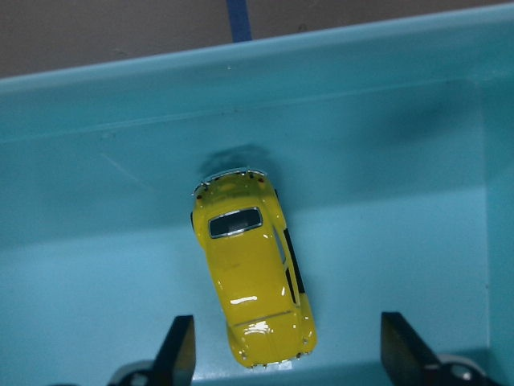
<question>What's the tool-frame vertical offset between the gripper's line and the yellow beetle car near x=250, y=277?</question>
<answer>Move 1.7 centimetres up.</answer>
<question>Please say if the yellow beetle car near x=250, y=277 is on the left or right of the tool.</question>
<answer>Should be left.</answer>
<question>How far must I push the gripper forward so the fingertips line up with the yellow beetle car near x=250, y=277?</question>
<answer>The yellow beetle car near x=250, y=277 is 2.1 centimetres ahead.</answer>
